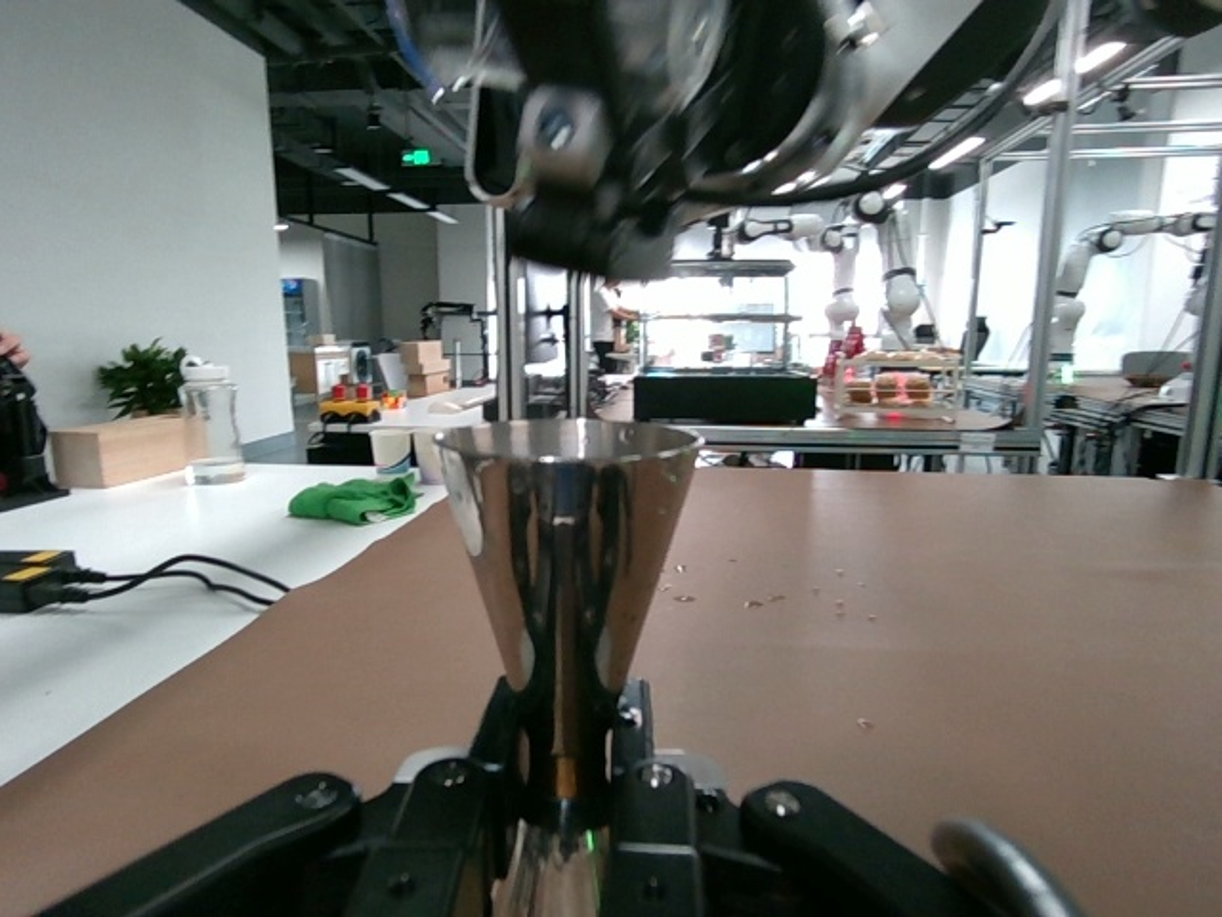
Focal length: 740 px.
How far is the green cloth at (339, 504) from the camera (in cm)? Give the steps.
Physical size: about 17.0 cm
Edges: (289, 511), (415, 494)
Size in pixels = sqrt((415 - 289)^2 + (511 - 494)^2) = 127 px
Distance = focal length * physical size / size in pixels = 740 * 17.0 / 127 = 99.1 cm
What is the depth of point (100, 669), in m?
0.55
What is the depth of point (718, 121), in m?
0.21
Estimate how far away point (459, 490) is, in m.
0.12
